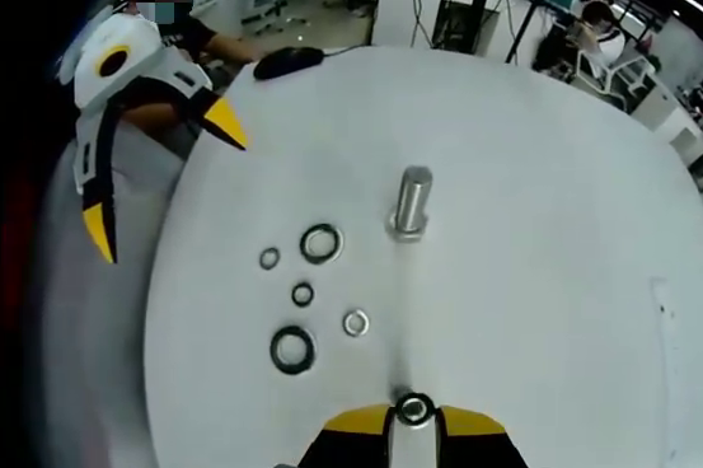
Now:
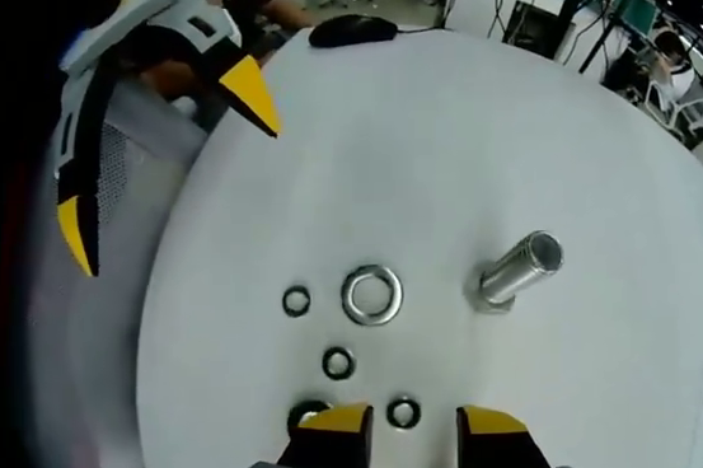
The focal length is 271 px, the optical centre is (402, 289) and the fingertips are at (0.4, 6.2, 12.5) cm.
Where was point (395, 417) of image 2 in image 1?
[348, 326]
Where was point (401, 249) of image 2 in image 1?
[339, 210]
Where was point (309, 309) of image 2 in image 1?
[279, 261]
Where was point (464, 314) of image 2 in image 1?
[389, 244]
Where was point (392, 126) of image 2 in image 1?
[326, 130]
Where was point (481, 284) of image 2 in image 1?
[396, 220]
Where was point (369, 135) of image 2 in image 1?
[310, 139]
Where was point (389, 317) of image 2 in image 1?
[336, 255]
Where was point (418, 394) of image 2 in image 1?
[364, 306]
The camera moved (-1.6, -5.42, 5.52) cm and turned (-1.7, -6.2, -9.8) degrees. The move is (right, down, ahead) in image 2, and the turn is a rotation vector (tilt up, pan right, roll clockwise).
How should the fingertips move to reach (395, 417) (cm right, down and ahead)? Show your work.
In image 1: (348, 326)
Lens distortion: too large to triangulate
Depth by eye ~ 13.8 cm
Right of the camera ~ -0.4 cm
Down from the camera ~ 7.1 cm
Offset = (right, down, depth) - fingertips = (-0.4, 7.1, 13.8) - (0.4, 6.2, 12.5) = (-0.8, 0.9, 1.3) cm
Between the fingers? maybe
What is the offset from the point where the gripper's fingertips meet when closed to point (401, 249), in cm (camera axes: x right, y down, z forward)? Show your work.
In image 1: (339, 210)
Lens distortion: too large to triangulate
Depth by eye ~ 16.1 cm
Right of the camera = (x - centre x) * depth / focal length = (401 - 402) * 16.1 / 271 = -0.1 cm
Down from the camera = (y - centre y) * depth / focal length = (249 - 289) * 16.1 / 271 = -2.4 cm
Offset = (right, down, depth) - fingertips = (-0.1, -2.4, 16.1) - (0.4, 6.2, 12.5) = (-0.5, -8.6, 3.6) cm
Between the fingers? no
